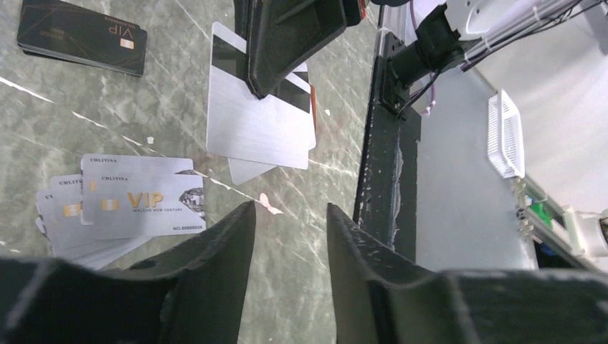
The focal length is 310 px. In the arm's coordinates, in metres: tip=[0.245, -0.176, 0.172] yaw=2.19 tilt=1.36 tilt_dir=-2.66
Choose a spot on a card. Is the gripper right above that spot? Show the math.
Card: at (148, 204)
Where the gripper would land: (192, 256)
Offset right in the image ~ -0.046 m
Offset up in the image ~ 0.035 m
Image right, in the arm's axes = (cos(yaw), sin(yaw)) = (cos(2.19), sin(2.19)) = (-0.580, 0.814)
Image up, in the arm's axes = (-sin(yaw), cos(yaw)) = (-0.814, -0.580)
Move = offset right * image right + offset up * image up = -0.046 * (-0.580, 0.814) + 0.035 * (-0.814, -0.580) = (-0.002, -0.058) m
New position = tip + move = (0.245, -0.176) + (-0.002, -0.058) = (0.243, -0.234) m
Length of the move = sqrt((-0.002)**2 + (-0.058)**2) = 0.058 m
Lined up (within 0.02 m)? 0.058 >= 0.02, so no
